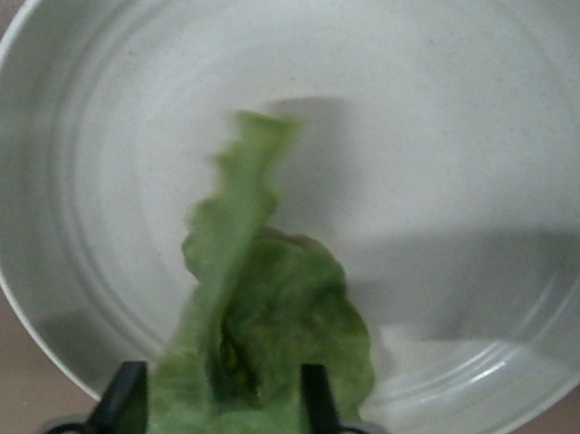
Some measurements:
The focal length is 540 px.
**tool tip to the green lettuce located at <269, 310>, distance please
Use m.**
0.036

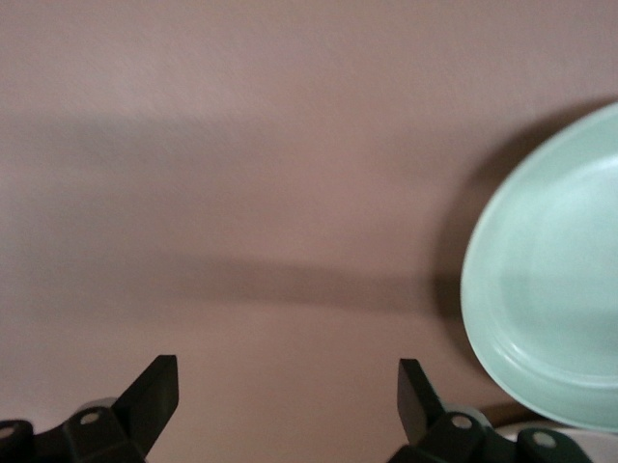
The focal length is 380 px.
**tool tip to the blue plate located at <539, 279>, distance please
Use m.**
0.159

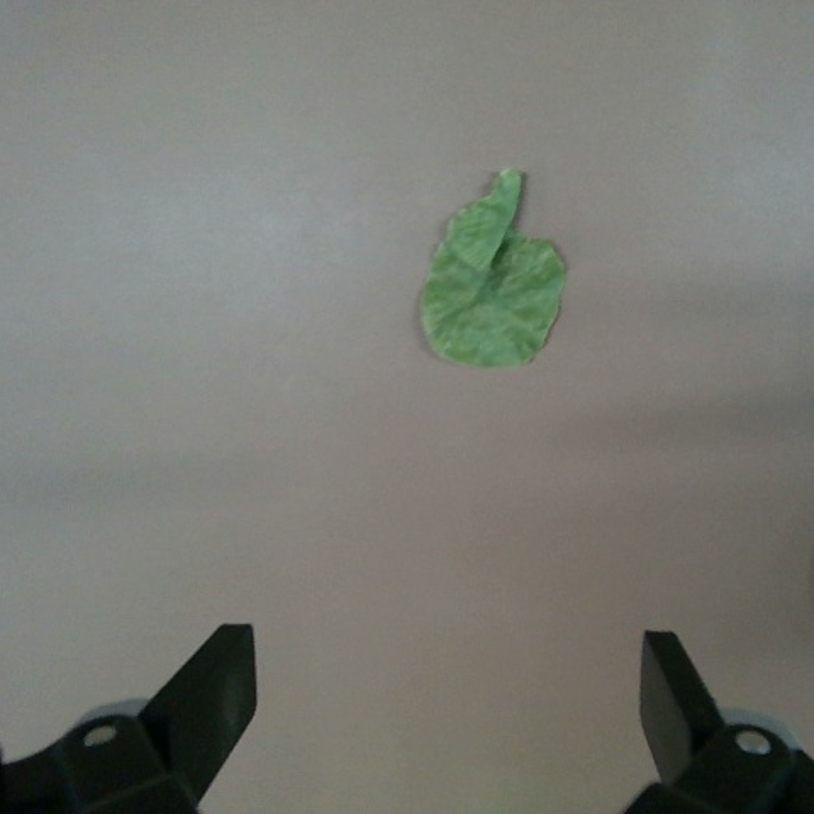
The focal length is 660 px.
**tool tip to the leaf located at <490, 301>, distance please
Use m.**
0.372

